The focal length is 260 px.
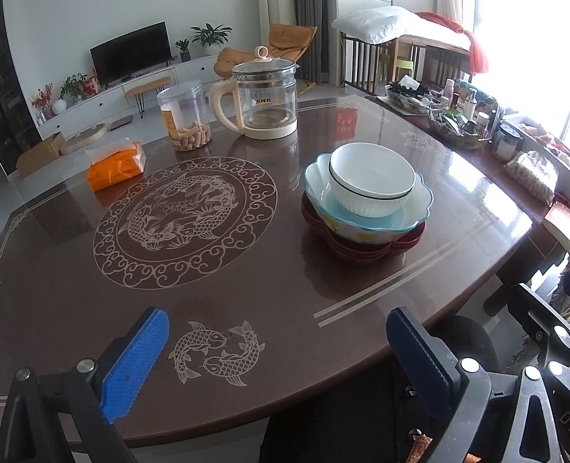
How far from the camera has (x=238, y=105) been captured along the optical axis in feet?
1.79

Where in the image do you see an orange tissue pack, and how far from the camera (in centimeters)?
(116,165), 49.2 centimeters

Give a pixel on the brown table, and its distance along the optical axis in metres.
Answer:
(230,273), 0.342 metres

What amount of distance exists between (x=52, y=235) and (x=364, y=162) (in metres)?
0.64

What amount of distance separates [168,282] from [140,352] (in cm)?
27.5

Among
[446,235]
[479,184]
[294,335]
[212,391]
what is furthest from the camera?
[479,184]

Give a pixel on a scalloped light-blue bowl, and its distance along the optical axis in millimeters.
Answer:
[405, 214], 301 millimeters

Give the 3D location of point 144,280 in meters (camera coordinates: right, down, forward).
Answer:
(-0.204, 0.071, 0.337)

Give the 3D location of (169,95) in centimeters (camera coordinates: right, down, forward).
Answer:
(-25.3, -30.1, 48.2)

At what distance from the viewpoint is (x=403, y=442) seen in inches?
7.36

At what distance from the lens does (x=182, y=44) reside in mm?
2055

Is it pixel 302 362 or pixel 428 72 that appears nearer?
pixel 302 362

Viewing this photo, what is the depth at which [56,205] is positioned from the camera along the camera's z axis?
485mm

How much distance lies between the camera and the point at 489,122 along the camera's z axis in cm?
71.6

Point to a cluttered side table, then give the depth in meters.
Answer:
(492, 162), 0.632 meters

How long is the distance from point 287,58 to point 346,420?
2288 millimetres

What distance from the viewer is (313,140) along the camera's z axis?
576 mm

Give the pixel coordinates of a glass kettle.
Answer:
(264,97)

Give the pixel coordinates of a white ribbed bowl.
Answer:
(373, 184)

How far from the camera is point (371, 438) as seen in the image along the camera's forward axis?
19.8cm

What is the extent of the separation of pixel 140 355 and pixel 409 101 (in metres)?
1.07

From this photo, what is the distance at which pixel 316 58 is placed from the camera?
2153mm

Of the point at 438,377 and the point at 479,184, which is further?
the point at 479,184
